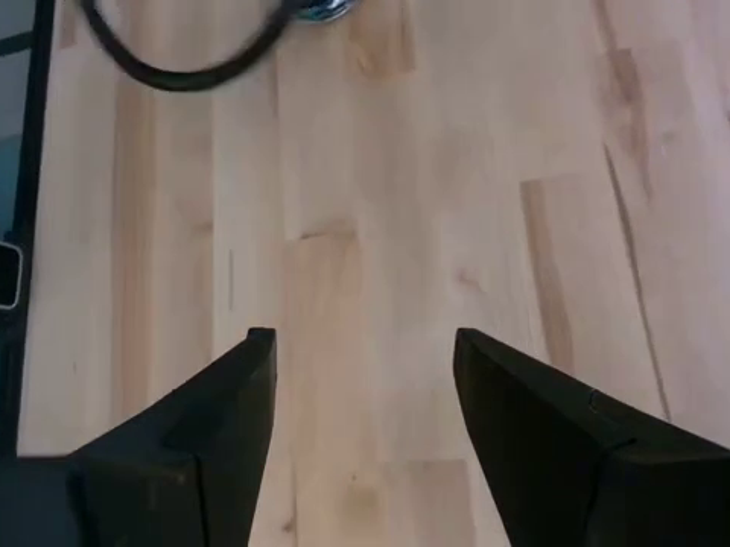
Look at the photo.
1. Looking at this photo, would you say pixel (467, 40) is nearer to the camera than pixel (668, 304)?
no
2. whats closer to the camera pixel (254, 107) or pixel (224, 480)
pixel (224, 480)
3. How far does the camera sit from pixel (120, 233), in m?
0.312 m
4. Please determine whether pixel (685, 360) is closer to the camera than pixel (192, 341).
yes
